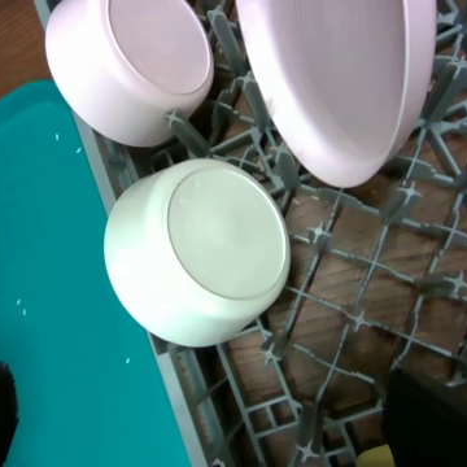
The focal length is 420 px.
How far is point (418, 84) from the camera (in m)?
0.166
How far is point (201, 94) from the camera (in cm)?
29.0
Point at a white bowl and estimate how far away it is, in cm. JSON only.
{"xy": [196, 253], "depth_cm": 22.5}
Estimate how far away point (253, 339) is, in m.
0.322
